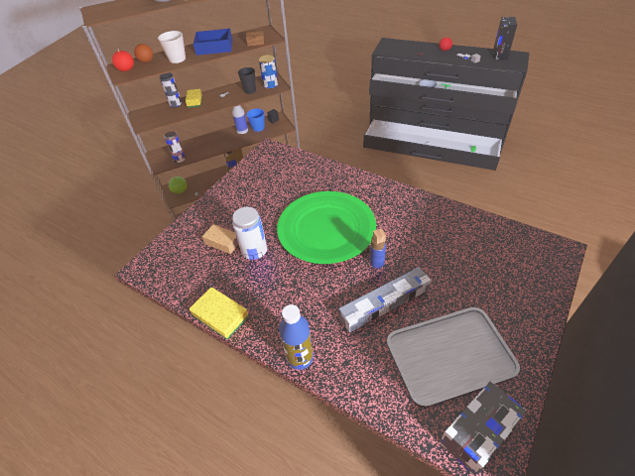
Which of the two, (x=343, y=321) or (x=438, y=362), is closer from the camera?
(x=438, y=362)

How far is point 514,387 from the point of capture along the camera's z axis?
80.2 cm

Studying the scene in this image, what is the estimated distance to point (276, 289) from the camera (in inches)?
38.78

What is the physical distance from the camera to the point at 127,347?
1.755 meters

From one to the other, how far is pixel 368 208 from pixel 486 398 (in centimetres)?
54.6

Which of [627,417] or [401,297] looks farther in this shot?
[401,297]

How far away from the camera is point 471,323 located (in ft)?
2.927

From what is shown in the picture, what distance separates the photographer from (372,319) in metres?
0.913

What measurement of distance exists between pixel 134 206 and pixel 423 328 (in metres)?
1.915

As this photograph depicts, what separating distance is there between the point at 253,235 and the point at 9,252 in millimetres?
1838

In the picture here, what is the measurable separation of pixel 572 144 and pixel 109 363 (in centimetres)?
263.4

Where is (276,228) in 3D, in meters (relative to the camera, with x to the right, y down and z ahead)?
(-0.108, -0.025, 1.112)

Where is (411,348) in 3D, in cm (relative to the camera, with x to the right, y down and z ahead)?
(19.0, 22.5, 86.4)

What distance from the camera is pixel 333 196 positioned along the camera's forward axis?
1160 mm

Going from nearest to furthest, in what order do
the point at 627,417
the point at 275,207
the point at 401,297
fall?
1. the point at 627,417
2. the point at 401,297
3. the point at 275,207

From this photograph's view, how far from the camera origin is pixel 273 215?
1.144 meters

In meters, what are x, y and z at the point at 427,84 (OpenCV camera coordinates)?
(0.614, -0.859, 2.384)

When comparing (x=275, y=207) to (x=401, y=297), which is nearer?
(x=401, y=297)

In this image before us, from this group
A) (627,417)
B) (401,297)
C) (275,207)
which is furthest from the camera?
(275,207)

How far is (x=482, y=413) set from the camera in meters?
0.714

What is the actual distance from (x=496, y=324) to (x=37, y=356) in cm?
178.4

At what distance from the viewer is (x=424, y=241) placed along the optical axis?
1.052 meters

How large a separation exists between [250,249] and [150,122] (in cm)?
101.2
